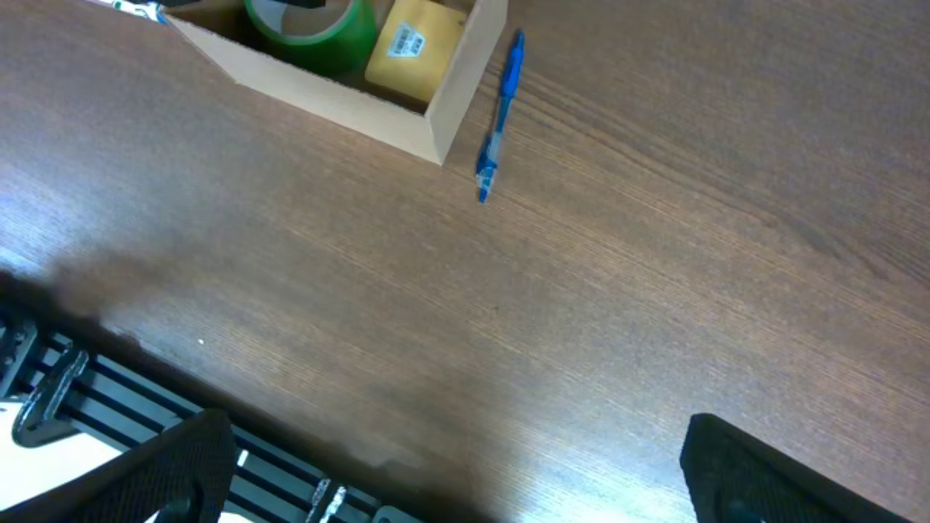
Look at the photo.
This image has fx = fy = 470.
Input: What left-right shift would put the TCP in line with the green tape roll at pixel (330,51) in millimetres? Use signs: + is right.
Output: -103
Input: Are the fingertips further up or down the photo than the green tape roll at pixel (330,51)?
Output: down
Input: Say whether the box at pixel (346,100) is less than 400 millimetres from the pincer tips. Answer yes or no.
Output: yes
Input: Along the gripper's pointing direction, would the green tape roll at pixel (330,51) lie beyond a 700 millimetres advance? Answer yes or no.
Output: no
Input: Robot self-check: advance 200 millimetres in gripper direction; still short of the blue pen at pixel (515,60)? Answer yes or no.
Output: yes
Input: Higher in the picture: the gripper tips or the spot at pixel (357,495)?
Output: the gripper tips
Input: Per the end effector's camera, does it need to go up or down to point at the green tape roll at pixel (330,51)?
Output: up
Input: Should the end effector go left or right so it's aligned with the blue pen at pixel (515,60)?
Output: right
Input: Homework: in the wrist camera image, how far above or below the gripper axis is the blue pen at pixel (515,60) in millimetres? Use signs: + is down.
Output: -60
